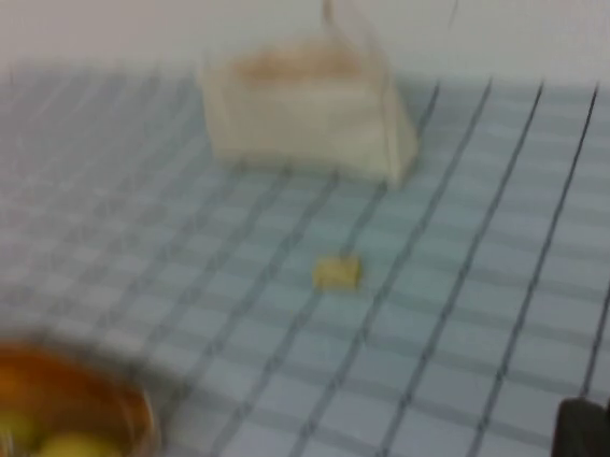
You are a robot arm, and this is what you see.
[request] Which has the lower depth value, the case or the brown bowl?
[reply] brown bowl
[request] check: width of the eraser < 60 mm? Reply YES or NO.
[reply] YES
